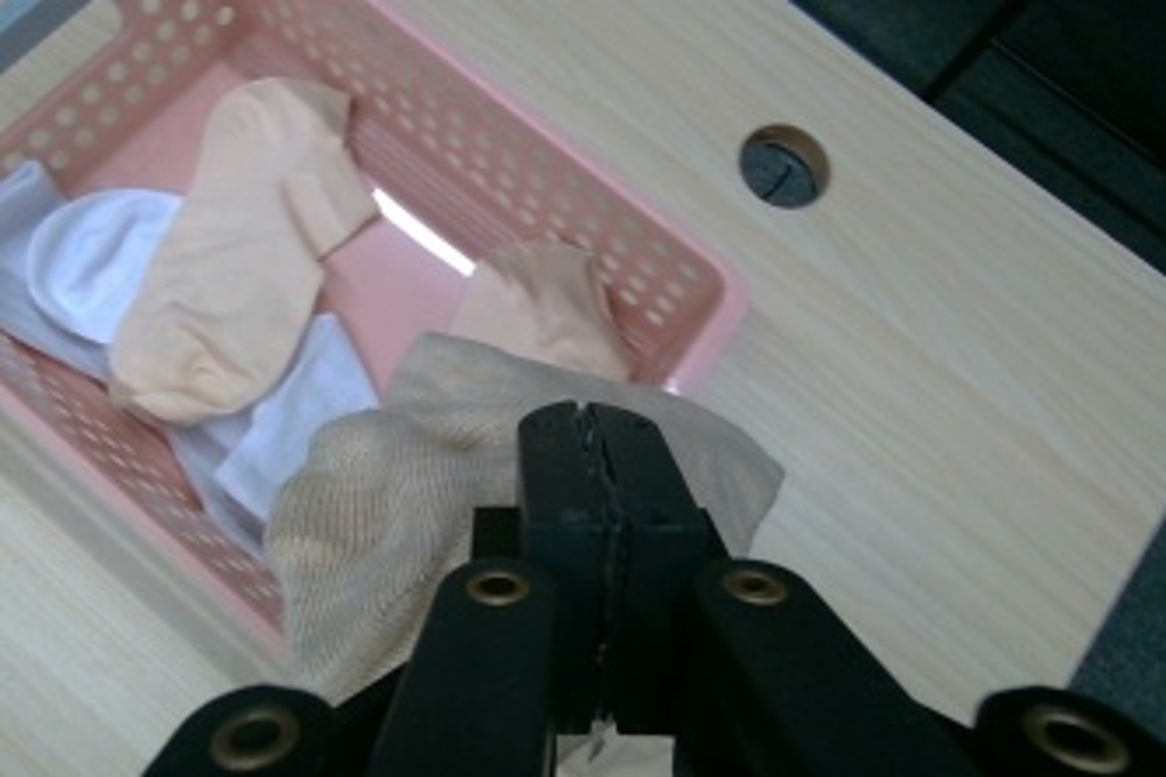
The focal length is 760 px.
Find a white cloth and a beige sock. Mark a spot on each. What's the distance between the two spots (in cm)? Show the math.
White cloth: at (96, 243), depth ≈ 34.5 cm
Beige sock: at (281, 201), depth ≈ 36.0 cm
Difference across the image ≈ 8.4 cm
Depth difference = 36.0 − 34.5 = 1.5 cm
Straight-line distance = √(difference across the image² + depth difference²) = √(8.4² + 1.5²) = 8.5 cm
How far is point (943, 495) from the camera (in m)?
0.361
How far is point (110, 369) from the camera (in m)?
0.325
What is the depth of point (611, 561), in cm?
8.0
